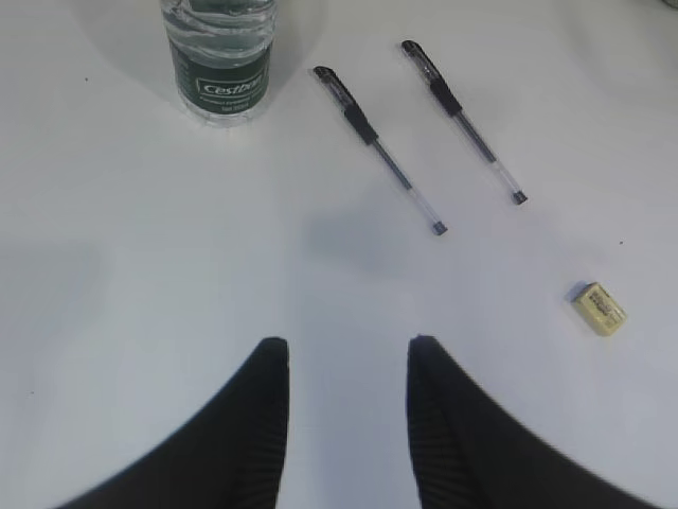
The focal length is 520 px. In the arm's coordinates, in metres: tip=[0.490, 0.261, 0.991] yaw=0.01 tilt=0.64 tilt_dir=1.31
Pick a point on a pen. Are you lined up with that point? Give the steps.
Pen: pixel (346, 103)
Spot straight below the gripper: (275, 372)
Offset right in the image ~ 0.043 m
Offset up in the image ~ 0.188 m
Image right, in the arm's axes = (cos(yaw), sin(yaw)) = (cos(0.01), sin(0.01)) = (1.000, 0.010)
Image up, in the arm's axes = (-sin(yaw), cos(yaw)) = (-0.010, 1.000)
Move = offset right * image right + offset up * image up = 0.043 * (1.000, 0.010) + 0.188 * (-0.010, 1.000) = (0.041, 0.188) m
New position = tip + move = (0.490, 0.261) + (0.041, 0.188) = (0.531, 0.449) m
Distance to move = sqrt(0.041**2 + 0.188**2) = 0.192 m
Lined up (within 0.02 m)? 0.192 >= 0.02, so no
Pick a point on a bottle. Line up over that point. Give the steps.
Bottle: pixel (219, 37)
Spot straight below the gripper: (275, 372)
Offset right in the image ~ -0.043 m
Offset up in the image ~ 0.165 m
Image right, in the arm's axes = (cos(yaw), sin(yaw)) = (cos(0.01), sin(0.01)) = (1.000, 0.010)
Image up, in the arm's axes = (-sin(yaw), cos(yaw)) = (-0.010, 1.000)
Move = offset right * image right + offset up * image up = -0.043 * (1.000, 0.010) + 0.165 * (-0.010, 1.000) = (-0.045, 0.165) m
New position = tip + move = (0.490, 0.261) + (-0.045, 0.165) = (0.445, 0.426) m
Distance to move = sqrt((-0.045)**2 + 0.165**2) = 0.171 m
Lined up before the move (within 0.02 m)? 0.171 >= 0.02, so no
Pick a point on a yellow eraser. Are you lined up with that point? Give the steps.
Yellow eraser: pixel (594, 302)
Spot straight below the gripper: (275, 372)
Offset right in the image ~ 0.221 m
Offset up in the image ~ 0.051 m
Image right, in the arm's axes = (cos(yaw), sin(yaw)) = (cos(0.01), sin(0.01)) = (1.000, 0.010)
Image up, in the arm's axes = (-sin(yaw), cos(yaw)) = (-0.010, 1.000)
Move = offset right * image right + offset up * image up = 0.221 * (1.000, 0.010) + 0.051 * (-0.010, 1.000) = (0.220, 0.053) m
New position = tip + move = (0.490, 0.261) + (0.220, 0.053) = (0.710, 0.314) m
Distance to move = sqrt(0.220**2 + 0.053**2) = 0.226 m
Lined up (within 0.02 m)? 0.226 >= 0.02, so no
